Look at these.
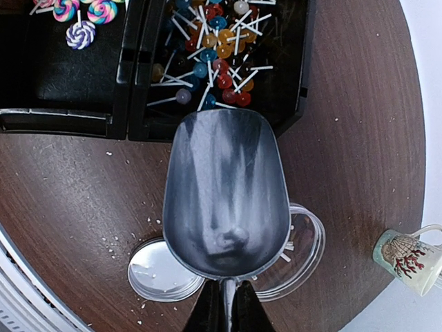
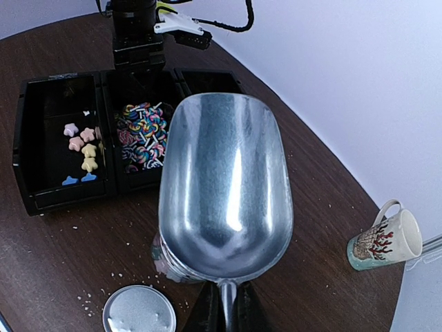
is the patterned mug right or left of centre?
right

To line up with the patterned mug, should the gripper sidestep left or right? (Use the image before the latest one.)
right

